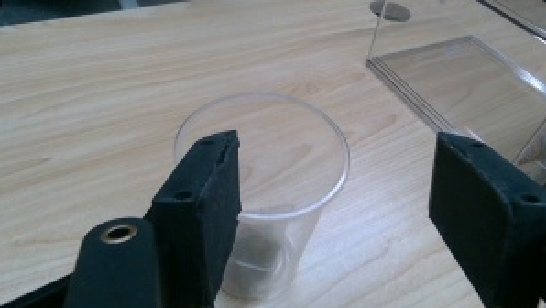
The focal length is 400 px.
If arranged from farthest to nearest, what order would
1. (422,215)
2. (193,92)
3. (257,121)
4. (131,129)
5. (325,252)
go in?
1. (193,92)
2. (131,129)
3. (422,215)
4. (325,252)
5. (257,121)

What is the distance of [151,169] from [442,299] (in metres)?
0.196

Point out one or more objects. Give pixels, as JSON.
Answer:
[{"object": "small clear plastic cup", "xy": [262, 186]}]

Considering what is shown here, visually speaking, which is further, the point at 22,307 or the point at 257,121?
the point at 257,121

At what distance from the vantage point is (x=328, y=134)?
171 millimetres

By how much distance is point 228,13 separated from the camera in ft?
1.348

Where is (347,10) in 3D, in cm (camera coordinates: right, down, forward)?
(8.5, -16.5, 44.5)

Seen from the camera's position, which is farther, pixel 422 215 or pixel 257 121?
pixel 422 215

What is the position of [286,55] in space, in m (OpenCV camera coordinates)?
(0.013, -0.092, 0.371)

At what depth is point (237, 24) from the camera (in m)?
0.398

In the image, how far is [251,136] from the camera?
19.2 cm

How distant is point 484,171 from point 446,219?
0.019 meters

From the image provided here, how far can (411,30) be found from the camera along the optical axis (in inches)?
12.14

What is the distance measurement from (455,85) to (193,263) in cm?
26.9

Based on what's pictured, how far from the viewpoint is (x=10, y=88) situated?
0.306m

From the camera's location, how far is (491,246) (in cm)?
7.4

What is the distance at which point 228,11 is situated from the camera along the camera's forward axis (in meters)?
0.413
